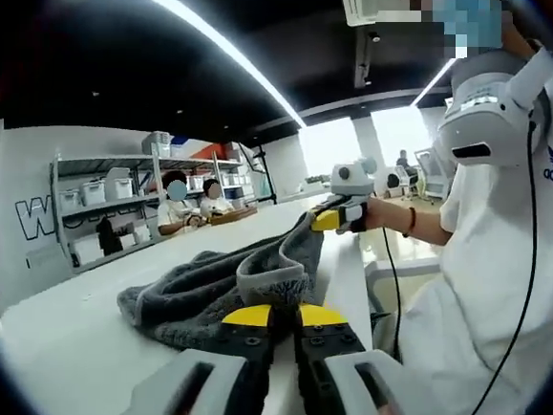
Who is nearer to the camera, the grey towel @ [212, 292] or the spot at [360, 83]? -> The grey towel @ [212, 292]
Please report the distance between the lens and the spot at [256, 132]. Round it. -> 5.5 m
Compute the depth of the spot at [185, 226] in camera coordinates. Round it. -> 1.6 m
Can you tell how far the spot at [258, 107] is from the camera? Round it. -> 4.1 m
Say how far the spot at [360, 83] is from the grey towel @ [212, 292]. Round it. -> 4.9 m
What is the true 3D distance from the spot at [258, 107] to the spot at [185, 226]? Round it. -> 3.4 m
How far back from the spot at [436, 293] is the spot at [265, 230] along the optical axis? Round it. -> 0.5 m
